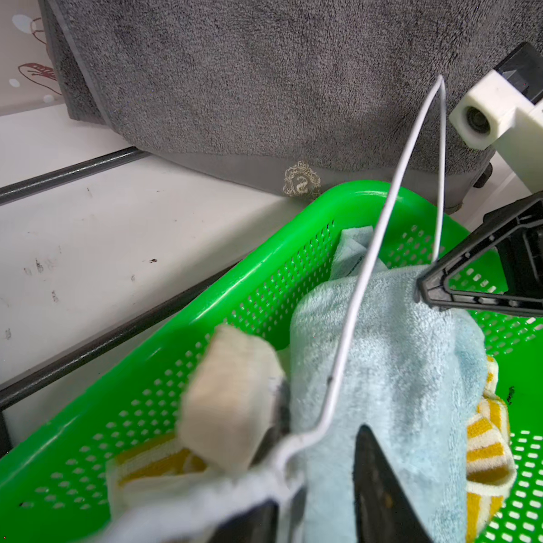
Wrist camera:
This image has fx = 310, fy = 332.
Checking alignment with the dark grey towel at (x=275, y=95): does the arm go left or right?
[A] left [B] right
[A] left
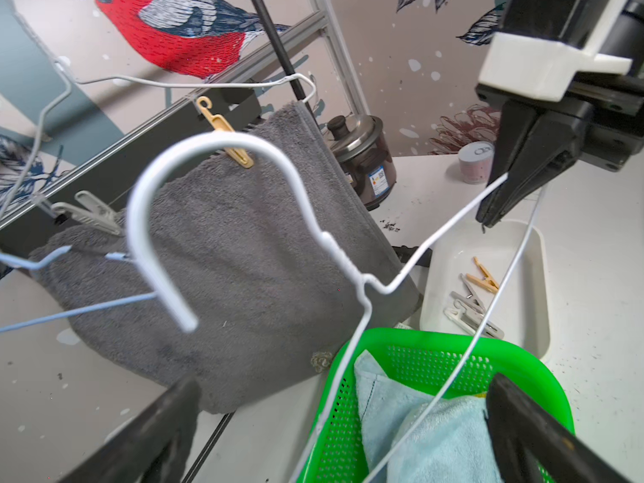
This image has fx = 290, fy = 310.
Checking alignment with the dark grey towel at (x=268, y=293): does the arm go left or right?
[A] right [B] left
[B] left
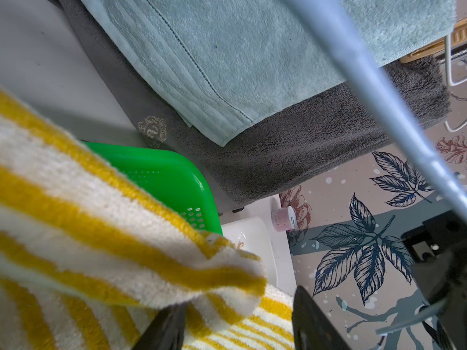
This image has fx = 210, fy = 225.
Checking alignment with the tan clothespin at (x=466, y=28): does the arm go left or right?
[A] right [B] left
[A] right
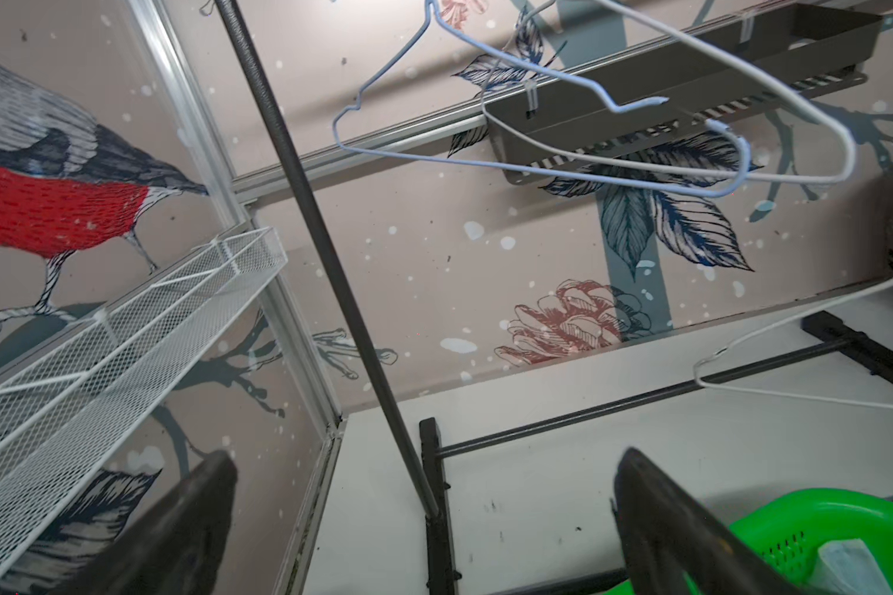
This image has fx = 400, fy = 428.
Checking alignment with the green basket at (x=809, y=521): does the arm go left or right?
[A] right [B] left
[A] right
